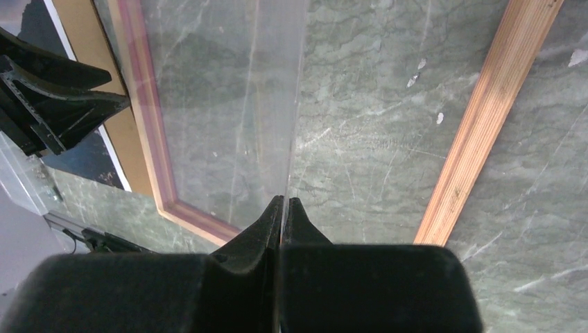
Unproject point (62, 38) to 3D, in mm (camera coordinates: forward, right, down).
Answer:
(358, -285, -152)

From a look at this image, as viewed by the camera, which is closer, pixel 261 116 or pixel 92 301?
pixel 92 301

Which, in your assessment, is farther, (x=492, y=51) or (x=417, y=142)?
(x=417, y=142)

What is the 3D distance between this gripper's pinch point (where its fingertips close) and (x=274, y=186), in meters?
0.164

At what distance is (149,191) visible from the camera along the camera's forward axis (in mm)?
432

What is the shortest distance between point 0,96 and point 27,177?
47.5 cm

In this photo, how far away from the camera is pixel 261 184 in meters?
0.320

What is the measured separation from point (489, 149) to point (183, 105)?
282mm

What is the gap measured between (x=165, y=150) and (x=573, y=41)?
383 mm

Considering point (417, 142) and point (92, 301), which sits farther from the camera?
point (417, 142)

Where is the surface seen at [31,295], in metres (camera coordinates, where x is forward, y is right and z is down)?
(0.030, -0.027, 0.013)

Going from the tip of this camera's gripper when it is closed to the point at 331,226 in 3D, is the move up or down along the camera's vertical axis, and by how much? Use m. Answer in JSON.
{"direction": "down", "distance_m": 0.042}

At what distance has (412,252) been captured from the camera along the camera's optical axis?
0.034 meters

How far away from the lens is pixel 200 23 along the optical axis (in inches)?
10.31

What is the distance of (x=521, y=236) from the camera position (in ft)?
0.710

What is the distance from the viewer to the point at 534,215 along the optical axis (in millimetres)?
206

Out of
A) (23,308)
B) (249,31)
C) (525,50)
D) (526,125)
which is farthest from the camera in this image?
(249,31)

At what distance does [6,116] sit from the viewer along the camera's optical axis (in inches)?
9.13

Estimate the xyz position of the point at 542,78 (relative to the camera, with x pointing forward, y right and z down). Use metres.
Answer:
(0.170, 0.139, -0.049)

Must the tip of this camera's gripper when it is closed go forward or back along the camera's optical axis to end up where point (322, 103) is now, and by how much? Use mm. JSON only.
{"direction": "forward", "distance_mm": 94}

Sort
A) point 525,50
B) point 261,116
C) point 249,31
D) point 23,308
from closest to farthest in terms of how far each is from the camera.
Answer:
point 23,308 → point 525,50 → point 249,31 → point 261,116

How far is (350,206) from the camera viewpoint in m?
0.277

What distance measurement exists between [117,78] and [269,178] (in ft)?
0.717

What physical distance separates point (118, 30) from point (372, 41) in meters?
0.245

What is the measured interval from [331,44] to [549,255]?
0.218 meters

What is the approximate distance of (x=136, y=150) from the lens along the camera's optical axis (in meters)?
0.399

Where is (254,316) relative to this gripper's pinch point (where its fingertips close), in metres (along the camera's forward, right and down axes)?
(-0.092, -0.003, 0.010)
